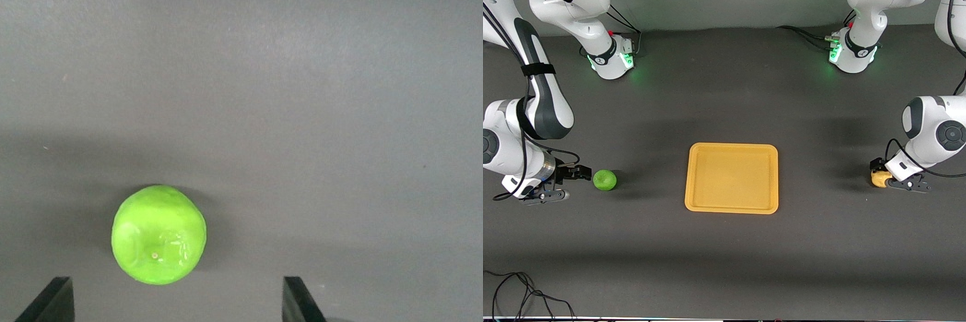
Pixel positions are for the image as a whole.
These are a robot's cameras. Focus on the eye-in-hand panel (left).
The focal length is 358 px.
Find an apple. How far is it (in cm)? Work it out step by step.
Pixel: (158, 234)
Endpoints: (123, 270), (192, 200)
Size in the image = √((192 - 123)² + (270 - 200)²) = 98 px
True size ≈ 7.3 cm
Distance = focal length · true size / size in the image = 358 · 7.3 / 98 = 26.7 cm
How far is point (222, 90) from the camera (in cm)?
29.7
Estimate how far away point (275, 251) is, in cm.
33.0
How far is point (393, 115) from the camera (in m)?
0.302
